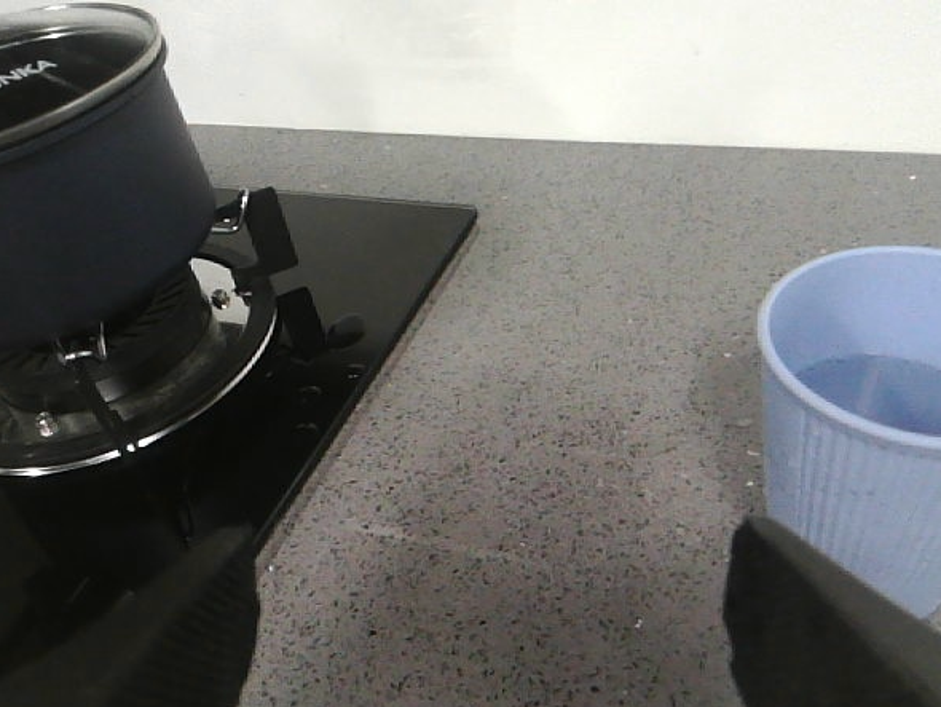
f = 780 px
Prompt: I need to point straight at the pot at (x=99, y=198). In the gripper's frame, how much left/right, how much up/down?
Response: left: 0.154 m, then up: 0.024 m

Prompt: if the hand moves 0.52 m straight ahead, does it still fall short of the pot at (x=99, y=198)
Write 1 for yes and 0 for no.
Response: 0

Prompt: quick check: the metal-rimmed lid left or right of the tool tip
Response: left

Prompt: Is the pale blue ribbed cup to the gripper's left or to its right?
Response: right

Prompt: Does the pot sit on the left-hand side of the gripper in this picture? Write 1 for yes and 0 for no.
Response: 1

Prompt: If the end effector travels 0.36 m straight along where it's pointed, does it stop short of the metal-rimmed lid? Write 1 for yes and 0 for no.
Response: 0

